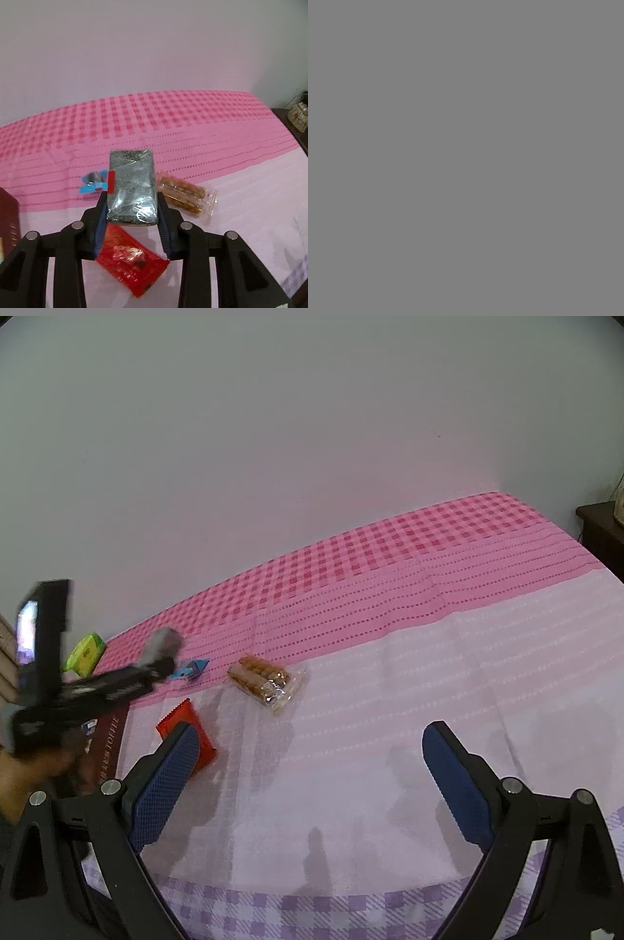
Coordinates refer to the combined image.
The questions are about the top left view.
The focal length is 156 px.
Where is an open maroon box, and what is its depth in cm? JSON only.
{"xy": [9, 212], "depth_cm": 17.6}
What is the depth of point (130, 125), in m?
0.329
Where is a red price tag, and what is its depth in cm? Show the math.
Pixel: (111, 181)
Opposite edges: (110, 194), (111, 170)
Size in the image = sqrt((111 - 110)^2 + (194 - 170)^2) = 24 px
True size ≈ 1.8 cm
Distance from the camera = focal length * true size / size in the image = 156 * 1.8 / 24 = 11.7 cm
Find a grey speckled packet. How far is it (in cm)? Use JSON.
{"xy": [131, 181], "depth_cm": 11.1}
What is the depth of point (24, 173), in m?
0.259
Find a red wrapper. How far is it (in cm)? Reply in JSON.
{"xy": [131, 258], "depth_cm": 15.6}
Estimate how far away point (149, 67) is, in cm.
36.7
